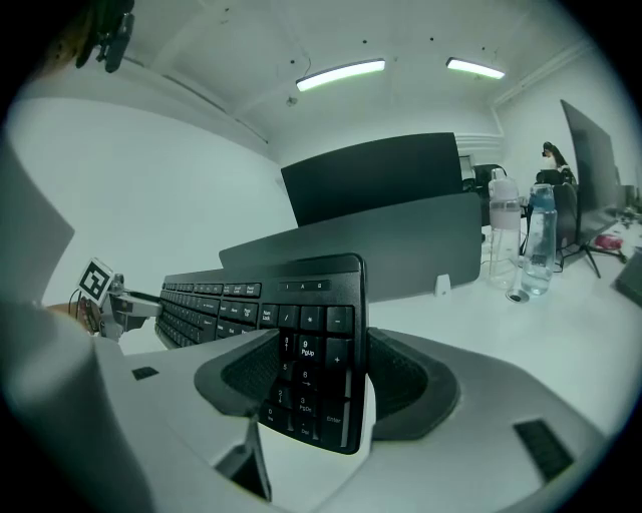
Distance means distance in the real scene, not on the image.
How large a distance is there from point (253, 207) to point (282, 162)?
5.522 feet

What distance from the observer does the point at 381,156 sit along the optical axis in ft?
1.338

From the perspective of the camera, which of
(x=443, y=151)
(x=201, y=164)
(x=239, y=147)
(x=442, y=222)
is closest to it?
(x=442, y=222)

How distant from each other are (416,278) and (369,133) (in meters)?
3.232

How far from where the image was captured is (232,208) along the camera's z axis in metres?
1.605

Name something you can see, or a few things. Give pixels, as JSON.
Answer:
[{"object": "keyboard", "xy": [302, 301]}]

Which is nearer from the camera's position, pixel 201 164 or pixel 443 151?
pixel 443 151

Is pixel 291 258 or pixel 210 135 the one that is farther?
pixel 210 135

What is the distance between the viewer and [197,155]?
3.831 ft

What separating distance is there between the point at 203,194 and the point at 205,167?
1.168 feet

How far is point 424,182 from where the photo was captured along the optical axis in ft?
1.351

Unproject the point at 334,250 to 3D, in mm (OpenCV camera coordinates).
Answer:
(32, -13, 391)

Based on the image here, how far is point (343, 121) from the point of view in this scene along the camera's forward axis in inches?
95.47

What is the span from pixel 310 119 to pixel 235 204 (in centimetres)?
254.4

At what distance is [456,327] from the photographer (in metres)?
0.242

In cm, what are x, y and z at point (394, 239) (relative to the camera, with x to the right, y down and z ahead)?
(17.6, -3.9, 34.7)

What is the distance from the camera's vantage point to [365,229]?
356 millimetres

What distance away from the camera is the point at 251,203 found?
6.409 feet
